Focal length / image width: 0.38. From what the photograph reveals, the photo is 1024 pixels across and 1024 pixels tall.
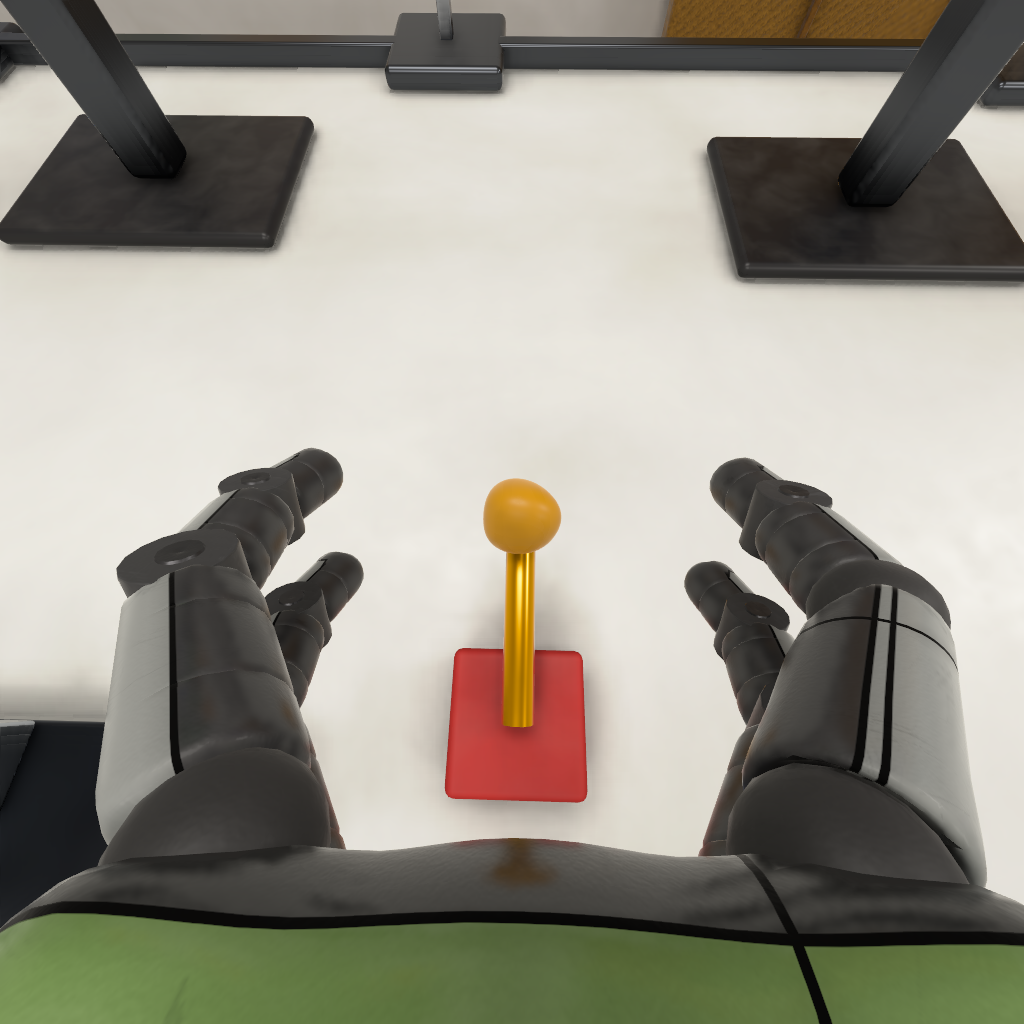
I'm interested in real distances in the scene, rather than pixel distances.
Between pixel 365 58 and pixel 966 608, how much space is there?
1.06 m

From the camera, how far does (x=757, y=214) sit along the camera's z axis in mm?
514

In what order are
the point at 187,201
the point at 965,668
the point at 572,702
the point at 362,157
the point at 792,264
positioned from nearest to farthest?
1. the point at 572,702
2. the point at 965,668
3. the point at 792,264
4. the point at 187,201
5. the point at 362,157

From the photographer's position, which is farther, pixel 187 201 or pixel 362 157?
pixel 362 157

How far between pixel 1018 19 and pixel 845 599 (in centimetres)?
66.3

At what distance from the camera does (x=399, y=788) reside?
30.7cm

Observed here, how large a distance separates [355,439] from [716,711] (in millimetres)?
398

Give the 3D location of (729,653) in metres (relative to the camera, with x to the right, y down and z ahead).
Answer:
(0.059, 0.038, 0.113)

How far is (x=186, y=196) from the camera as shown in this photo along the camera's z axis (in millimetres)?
532

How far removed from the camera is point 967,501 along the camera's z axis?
391 millimetres

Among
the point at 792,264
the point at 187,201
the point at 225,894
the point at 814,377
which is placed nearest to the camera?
the point at 225,894

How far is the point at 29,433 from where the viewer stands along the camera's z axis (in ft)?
1.39

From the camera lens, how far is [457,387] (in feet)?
1.45

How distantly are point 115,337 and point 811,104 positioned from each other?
1.01m

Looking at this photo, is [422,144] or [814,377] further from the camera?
[422,144]

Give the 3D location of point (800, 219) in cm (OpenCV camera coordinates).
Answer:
(35.0, -35.5, 51.1)

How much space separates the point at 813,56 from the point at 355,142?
2.362ft

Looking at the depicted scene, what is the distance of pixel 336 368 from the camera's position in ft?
1.49

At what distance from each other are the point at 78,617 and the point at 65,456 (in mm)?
171

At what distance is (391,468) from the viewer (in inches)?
16.01

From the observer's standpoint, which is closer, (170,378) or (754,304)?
(170,378)

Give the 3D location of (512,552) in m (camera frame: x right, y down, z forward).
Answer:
(0.000, 0.025, 0.256)

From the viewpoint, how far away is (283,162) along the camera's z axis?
55.8cm
